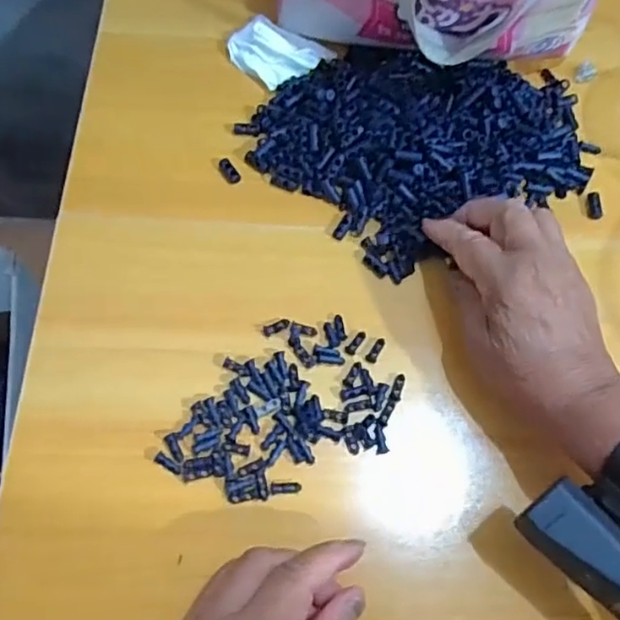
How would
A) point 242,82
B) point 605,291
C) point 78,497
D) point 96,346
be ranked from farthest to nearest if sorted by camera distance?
point 242,82, point 605,291, point 96,346, point 78,497

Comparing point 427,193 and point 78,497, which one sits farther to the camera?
point 427,193

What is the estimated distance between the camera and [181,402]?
1.212ft

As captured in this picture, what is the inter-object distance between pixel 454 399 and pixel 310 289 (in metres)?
0.112

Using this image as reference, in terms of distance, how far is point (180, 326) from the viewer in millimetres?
389

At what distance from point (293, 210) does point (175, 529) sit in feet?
0.705

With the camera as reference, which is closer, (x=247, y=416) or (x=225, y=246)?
(x=247, y=416)

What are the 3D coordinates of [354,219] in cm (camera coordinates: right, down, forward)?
(3.0, -6.1, 41.8)

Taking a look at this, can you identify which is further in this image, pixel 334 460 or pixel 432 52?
pixel 432 52

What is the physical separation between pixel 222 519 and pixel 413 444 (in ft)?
0.383

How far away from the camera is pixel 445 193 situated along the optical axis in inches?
16.57

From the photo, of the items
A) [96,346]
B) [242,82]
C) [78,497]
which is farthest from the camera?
[242,82]

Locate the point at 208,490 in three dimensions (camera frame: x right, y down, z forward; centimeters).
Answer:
(-5.7, 10.1, 35.0)

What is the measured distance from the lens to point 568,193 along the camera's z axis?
442 millimetres

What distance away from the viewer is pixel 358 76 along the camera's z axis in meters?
0.455

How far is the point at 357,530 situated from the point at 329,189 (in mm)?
219

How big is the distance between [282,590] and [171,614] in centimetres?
7.9

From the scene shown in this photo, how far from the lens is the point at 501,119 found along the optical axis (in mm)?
445

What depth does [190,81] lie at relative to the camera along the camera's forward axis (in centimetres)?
46.7

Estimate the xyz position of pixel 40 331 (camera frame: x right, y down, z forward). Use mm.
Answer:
(-166, 13, 381)

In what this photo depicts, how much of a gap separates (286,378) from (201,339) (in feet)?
0.194

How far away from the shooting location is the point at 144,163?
1.424 feet

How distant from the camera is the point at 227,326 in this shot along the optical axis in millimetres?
391
